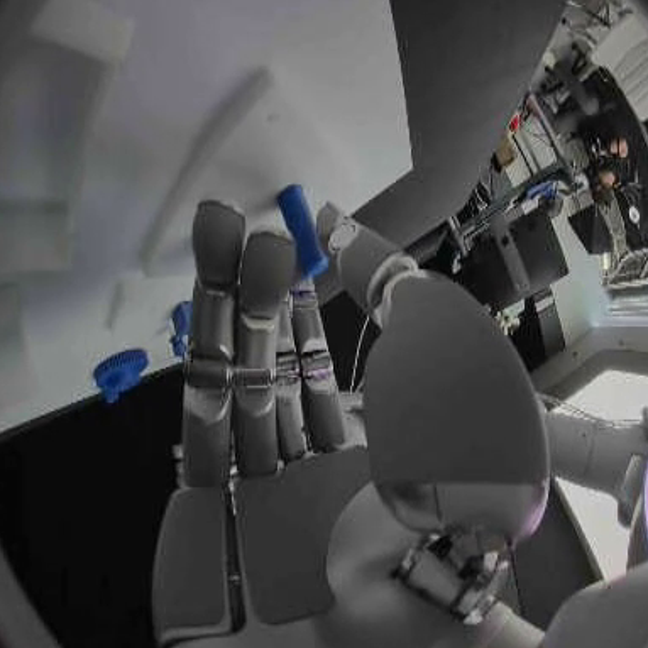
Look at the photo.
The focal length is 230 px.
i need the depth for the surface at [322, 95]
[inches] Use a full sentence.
The range from the camera to the surface at [322, 95] is 3.2 in.

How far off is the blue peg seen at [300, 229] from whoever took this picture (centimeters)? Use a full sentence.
The distance between the lens and the blue peg seen at [300, 229] is 11.6 cm.

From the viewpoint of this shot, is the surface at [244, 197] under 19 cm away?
yes

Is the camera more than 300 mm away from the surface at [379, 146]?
no

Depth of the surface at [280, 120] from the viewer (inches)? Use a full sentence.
The distance between the lens and the surface at [280, 120] is 3.2 in.

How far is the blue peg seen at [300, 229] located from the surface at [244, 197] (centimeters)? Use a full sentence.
The actual distance between the blue peg seen at [300, 229] and the surface at [244, 197] is close to 3.4 cm.

